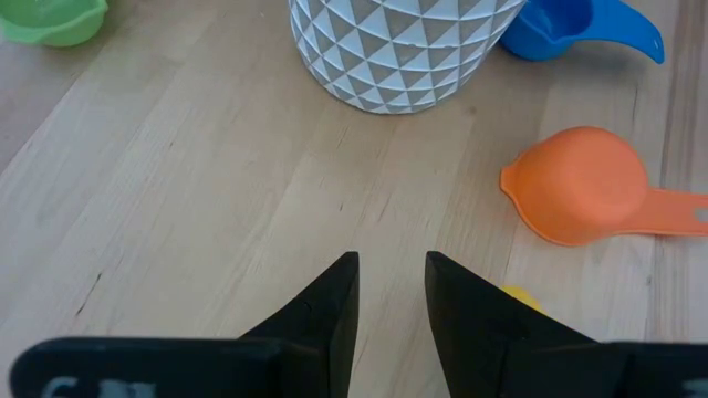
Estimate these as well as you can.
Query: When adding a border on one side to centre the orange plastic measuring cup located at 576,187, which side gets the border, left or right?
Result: Right
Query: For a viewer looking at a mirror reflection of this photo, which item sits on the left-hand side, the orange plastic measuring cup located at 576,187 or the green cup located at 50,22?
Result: The orange plastic measuring cup
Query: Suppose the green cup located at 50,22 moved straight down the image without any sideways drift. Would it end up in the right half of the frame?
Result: No
